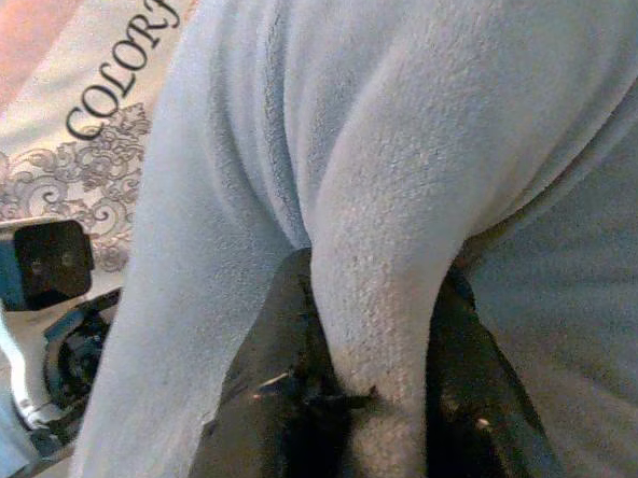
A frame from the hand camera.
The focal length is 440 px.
distance from camera to the point at (486,153)? [centimeters] Format: JSON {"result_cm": 6.0}
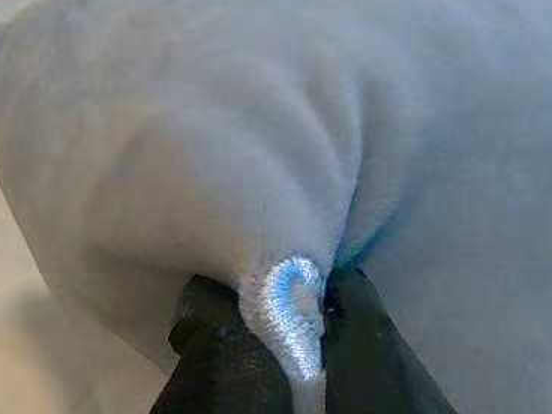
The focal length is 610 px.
distance from camera to the point at (533,305)? [centimeters] Format: JSON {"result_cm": 10.7}
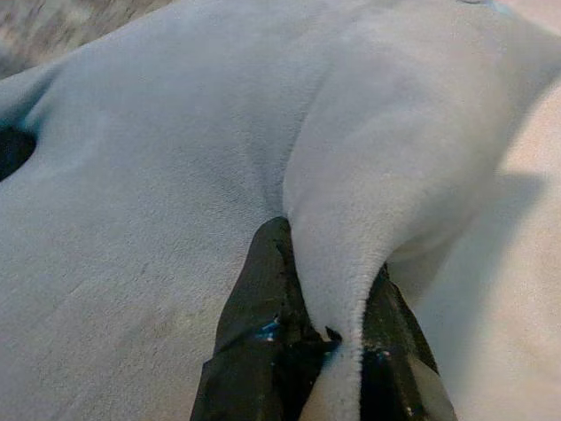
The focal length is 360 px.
distance from camera to the point at (384,249)? [centimeters] Format: JSON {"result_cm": 6.2}
